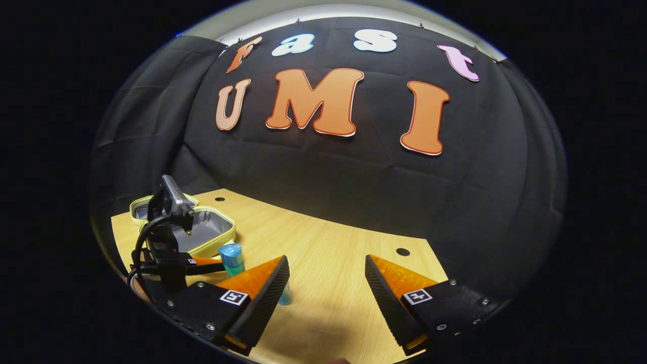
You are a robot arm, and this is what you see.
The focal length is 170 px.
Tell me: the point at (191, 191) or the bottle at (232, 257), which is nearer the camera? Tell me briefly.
Should be the bottle at (232, 257).
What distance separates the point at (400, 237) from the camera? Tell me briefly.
About 56.1 cm.
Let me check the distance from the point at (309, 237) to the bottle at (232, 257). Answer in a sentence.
They're about 33.1 cm apart.
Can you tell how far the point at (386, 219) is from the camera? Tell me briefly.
Estimated at 56.7 cm.
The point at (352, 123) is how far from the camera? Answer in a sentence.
I'd say 48.4 cm.
